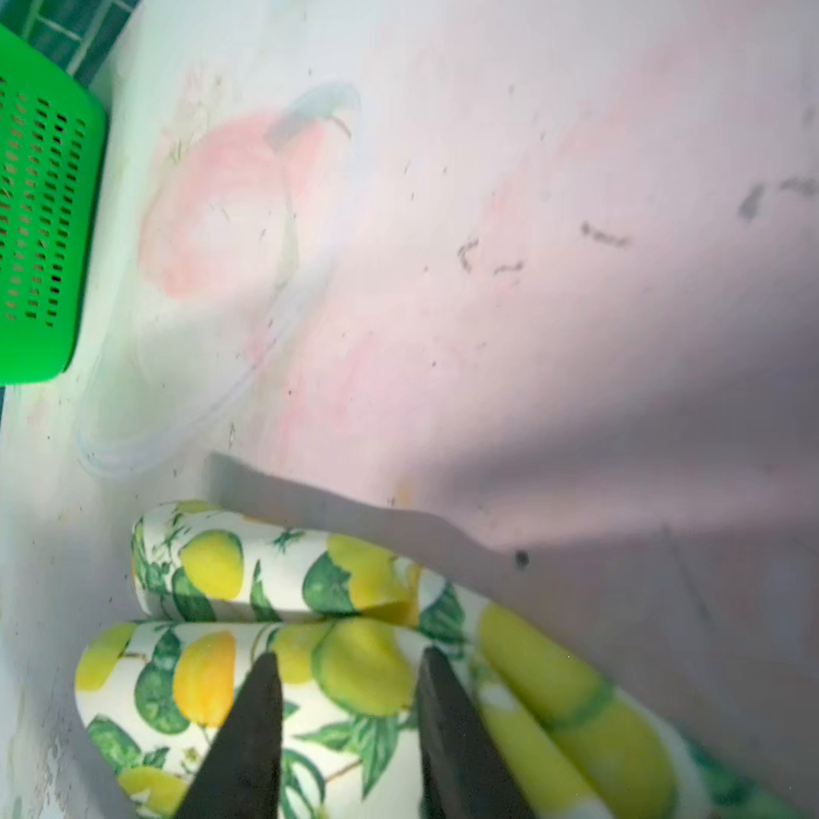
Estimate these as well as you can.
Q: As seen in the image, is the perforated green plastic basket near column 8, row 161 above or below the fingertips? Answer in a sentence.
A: In the image, the perforated green plastic basket near column 8, row 161 is above the fingertips.
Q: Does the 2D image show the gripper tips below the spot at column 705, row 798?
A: No.
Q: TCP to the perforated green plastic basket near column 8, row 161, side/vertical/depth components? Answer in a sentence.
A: My fingers reach the perforated green plastic basket once I move 207 millimeters left, 55 millimeters up and 277 millimeters forward.
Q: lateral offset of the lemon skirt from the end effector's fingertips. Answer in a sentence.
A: Centering the tool tip on the lemon skirt calls for a sideways translation of 23 millimeters left.
